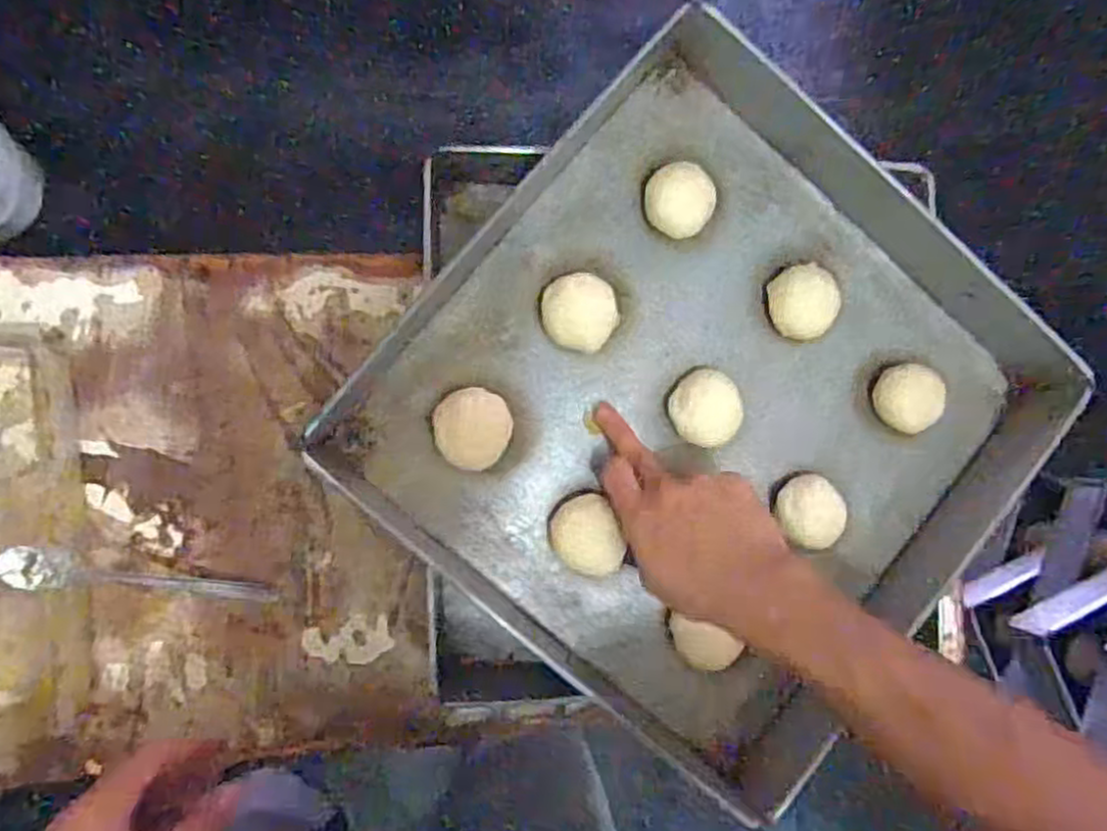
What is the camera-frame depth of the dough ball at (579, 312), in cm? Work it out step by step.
Opposite edges: (580, 271), (580, 352)
Actual span across the view ≈ 6.1 cm
Span in the image = 352 - 271 = 81 px
Focal length ≈ 720 px
Distance from the camera = focal length × actual span / span in the image = 720 × 6.1 / 81 = 54.2 cm
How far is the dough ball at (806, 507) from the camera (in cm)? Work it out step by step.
Opposite edges: (810, 472), (810, 550)
Actual span across the view ≈ 6.0 cm
Span in the image = 550 - 472 = 78 px
Distance from the camera = focal length × actual span / span in the image = 720 × 6.0 / 78 = 55.4 cm
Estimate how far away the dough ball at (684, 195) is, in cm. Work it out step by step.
Opposite edges: (679, 160), (679, 240)
Actual span across the view ≈ 6.2 cm
Span in the image = 240 - 160 = 80 px
Distance from the camera = focal length × actual span / span in the image = 720 × 6.2 / 80 = 55.8 cm
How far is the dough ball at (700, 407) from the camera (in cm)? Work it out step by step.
Opposite edges: (705, 367), (705, 448)
Actual span across the view ≈ 6.3 cm
Span in the image = 448 - 367 = 81 px
Distance from the camera = focal length × actual span / span in the image = 720 × 6.3 / 81 = 56.0 cm
